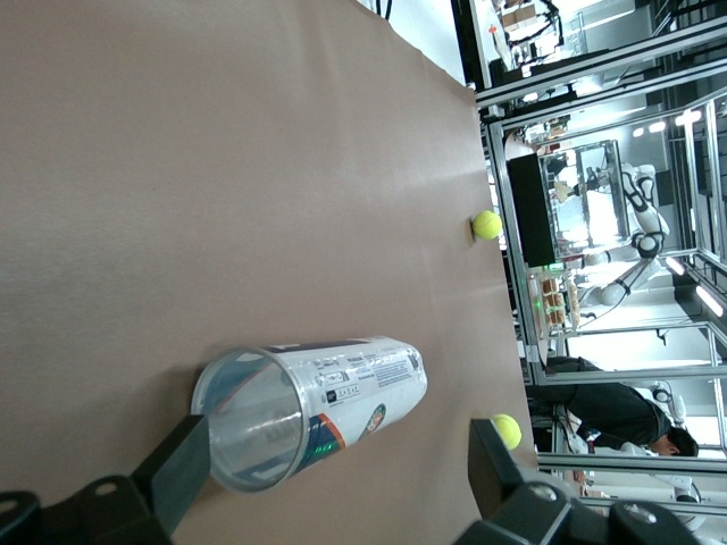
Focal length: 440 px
The surface at (65, 326) has a depth from the camera of 19.1 cm.
The image puts the surface at (77, 367) at a depth of 19.3 cm.
In the real scene, the surface at (226, 418) and the surface at (77, 367) are separated by 7.8 cm, point to point.
In the real scene, the surface at (478, 447) and the surface at (161, 239) are separated by 19.7 cm, point to point.
